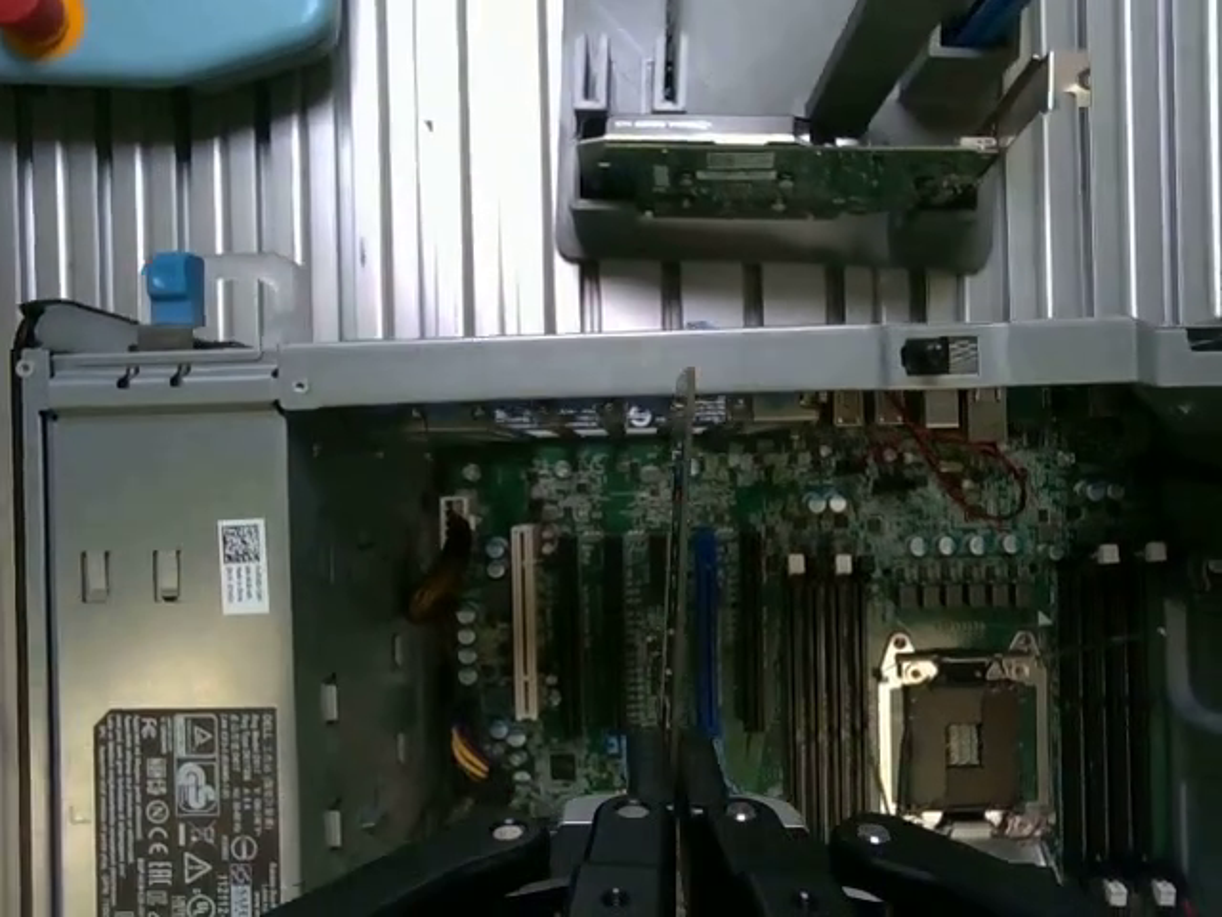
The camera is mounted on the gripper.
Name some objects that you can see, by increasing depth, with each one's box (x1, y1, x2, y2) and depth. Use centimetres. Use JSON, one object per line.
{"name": "open metal computer case", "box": [13, 0, 1222, 917], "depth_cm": 20.4}
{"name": "blue plastic clip", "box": [141, 252, 206, 329], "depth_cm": 20.6}
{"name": "blue emergency stop box", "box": [0, 0, 342, 88], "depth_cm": 33.1}
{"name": "green computer motherboard", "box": [435, 390, 1148, 835], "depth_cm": 34.5}
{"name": "grey plastic holder", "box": [556, 0, 1012, 273], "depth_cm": 35.6}

